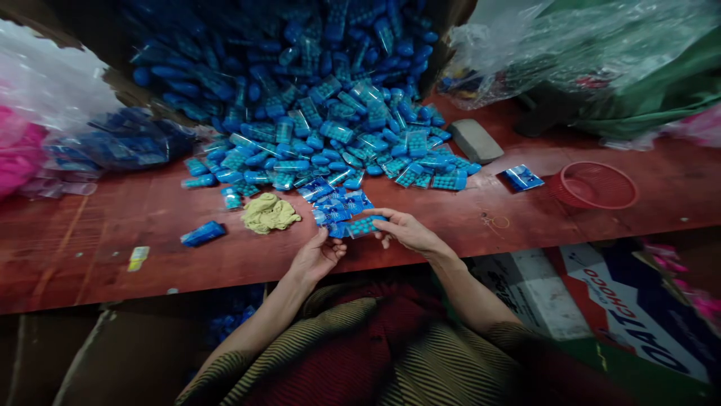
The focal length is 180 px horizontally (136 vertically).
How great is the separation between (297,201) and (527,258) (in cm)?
96.1

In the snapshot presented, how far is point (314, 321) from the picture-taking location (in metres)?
0.252

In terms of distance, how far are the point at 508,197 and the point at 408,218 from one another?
29.8 cm

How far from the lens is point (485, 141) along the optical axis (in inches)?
16.10

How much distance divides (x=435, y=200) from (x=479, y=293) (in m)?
0.228

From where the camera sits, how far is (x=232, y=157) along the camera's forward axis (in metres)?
0.377

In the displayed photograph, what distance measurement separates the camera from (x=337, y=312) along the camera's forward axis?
27.0 cm

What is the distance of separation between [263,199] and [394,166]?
0.301 metres

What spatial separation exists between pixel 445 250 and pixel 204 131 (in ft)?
2.115

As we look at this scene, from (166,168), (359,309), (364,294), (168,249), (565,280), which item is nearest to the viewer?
(359,309)

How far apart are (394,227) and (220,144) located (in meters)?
0.488

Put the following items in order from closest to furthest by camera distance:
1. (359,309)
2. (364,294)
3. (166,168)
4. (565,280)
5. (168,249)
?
(359,309) < (364,294) < (168,249) < (166,168) < (565,280)

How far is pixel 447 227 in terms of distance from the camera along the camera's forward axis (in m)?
0.375

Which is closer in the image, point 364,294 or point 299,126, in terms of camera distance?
point 364,294

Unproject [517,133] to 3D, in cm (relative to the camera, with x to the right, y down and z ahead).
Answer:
(42.0, -23.8, 45.9)

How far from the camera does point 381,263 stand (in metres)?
0.338

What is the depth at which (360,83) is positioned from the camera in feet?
1.229

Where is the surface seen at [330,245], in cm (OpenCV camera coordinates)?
(-4.7, 10.3, 33.0)

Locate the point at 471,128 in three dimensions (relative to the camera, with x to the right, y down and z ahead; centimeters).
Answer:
(27.3, -23.3, 41.8)

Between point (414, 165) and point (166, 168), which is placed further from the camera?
point (166, 168)

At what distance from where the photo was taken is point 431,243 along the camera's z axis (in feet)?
0.814

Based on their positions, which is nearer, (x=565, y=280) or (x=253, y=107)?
(x=253, y=107)

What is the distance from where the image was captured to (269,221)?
35.7 centimetres
